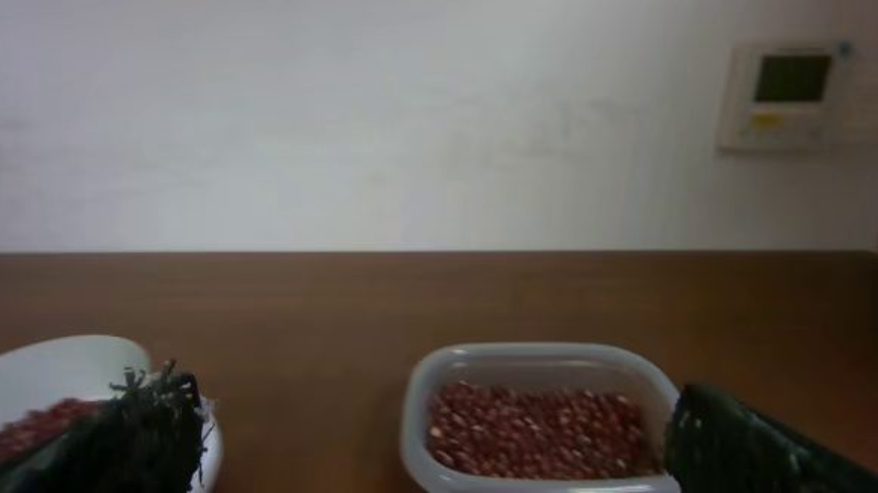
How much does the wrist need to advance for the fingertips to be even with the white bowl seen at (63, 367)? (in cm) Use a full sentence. For the fingertips to be even with the white bowl seen at (63, 367), the arm must advance 17.9 centimetres.
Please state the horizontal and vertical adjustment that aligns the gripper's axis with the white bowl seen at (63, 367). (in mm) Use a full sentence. The in-plane displacement from the gripper axis to the white bowl seen at (63, 367) amounts to 254 millimetres to the left and 151 millimetres down.
